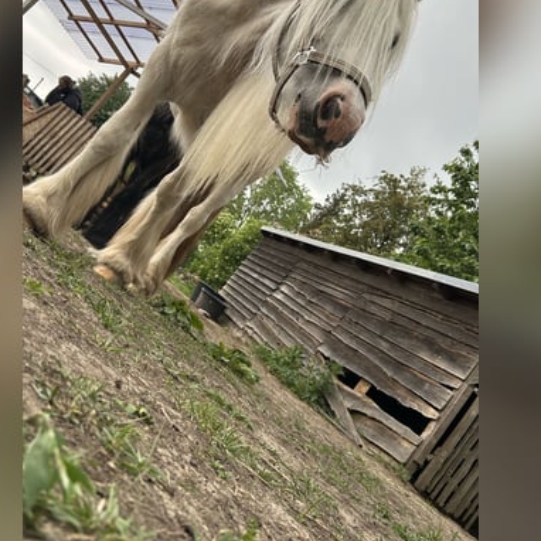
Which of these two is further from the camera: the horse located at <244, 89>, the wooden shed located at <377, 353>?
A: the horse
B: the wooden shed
B
